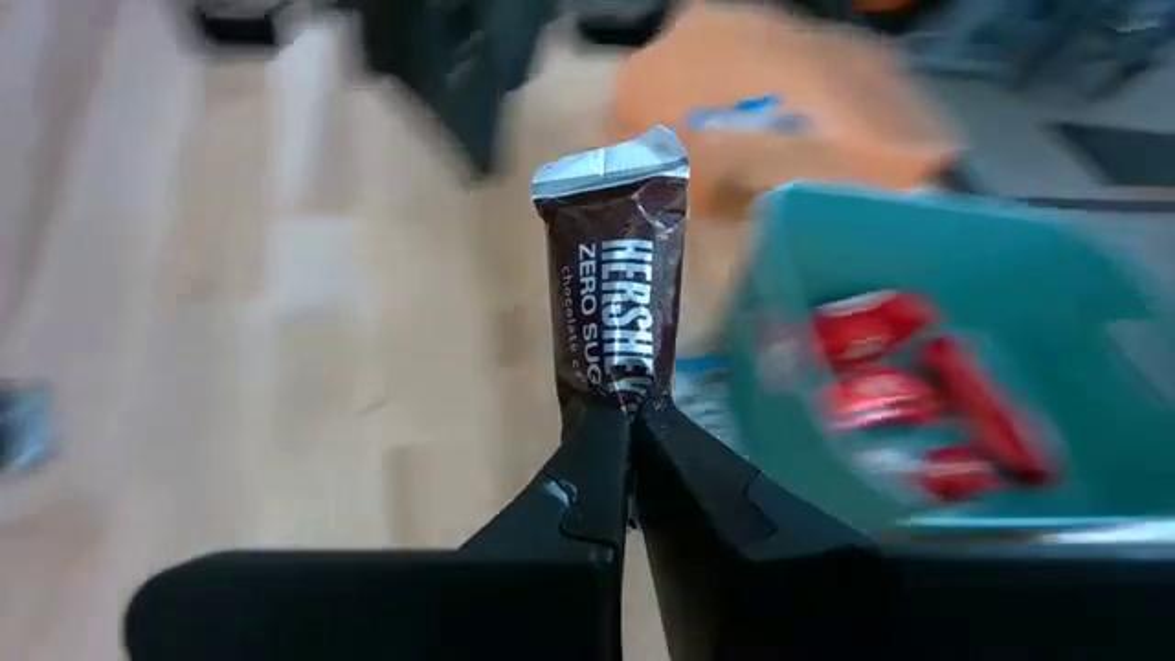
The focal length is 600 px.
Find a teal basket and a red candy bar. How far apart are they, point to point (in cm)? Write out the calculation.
Teal basket: at (1058, 318), depth ~ 30.9 cm
Red candy bar: at (867, 322), depth ~ 30.0 cm
Gap across the image ~ 10.5 cm
Depth gap = 30.9 - 30.0 = 0.9 cm
Distance = sqrt(gap across the image**2 + depth gap**2) = sqrt(10.5**2 + 0.9**2) = 10.5 cm
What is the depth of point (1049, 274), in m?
0.307
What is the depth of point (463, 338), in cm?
27.0
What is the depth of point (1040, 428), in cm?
30.7
